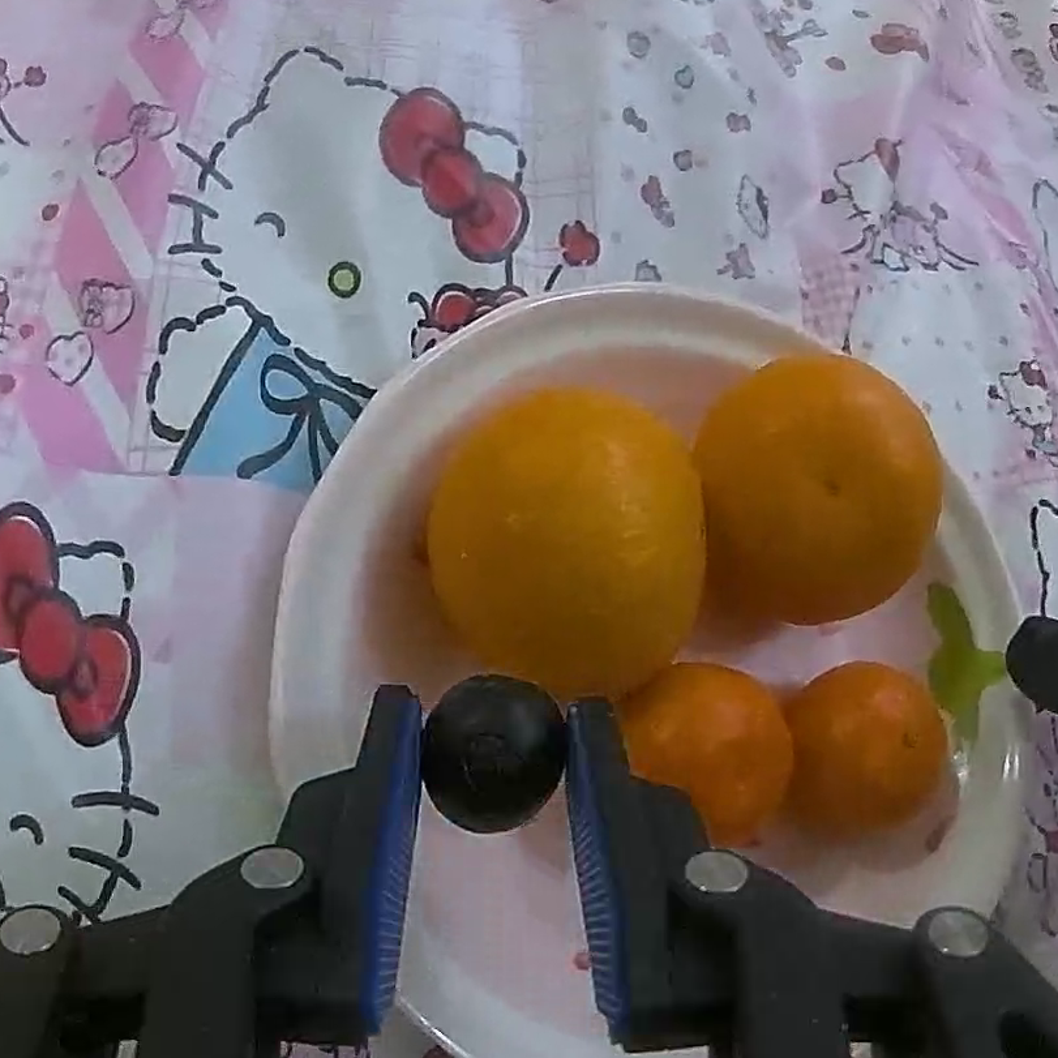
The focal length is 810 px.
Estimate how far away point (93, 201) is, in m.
0.167
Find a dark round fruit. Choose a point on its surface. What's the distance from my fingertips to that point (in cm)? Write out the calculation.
Where the fingertips would meet: at (486, 726), depth: about 13.1 cm
Dark round fruit: at (492, 752), depth: about 11.3 cm
Ahead = object depth - fingertip depth = 11.3 - 13.1 = -1.8 cm
Right of the fingertips: about 0.1 cm
Down from the fingertips: about -0.1 cm
Straight-line distance = sqrt(ahead^2 + right^2 + down^2) = sqrt((-1.8)^2 + 0.1^2 + (-0.1)^2) = 1.8 cm
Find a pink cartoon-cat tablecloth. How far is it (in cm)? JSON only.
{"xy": [29, 358], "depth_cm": 15.2}
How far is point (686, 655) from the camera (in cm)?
19.0
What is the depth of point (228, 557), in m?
0.158
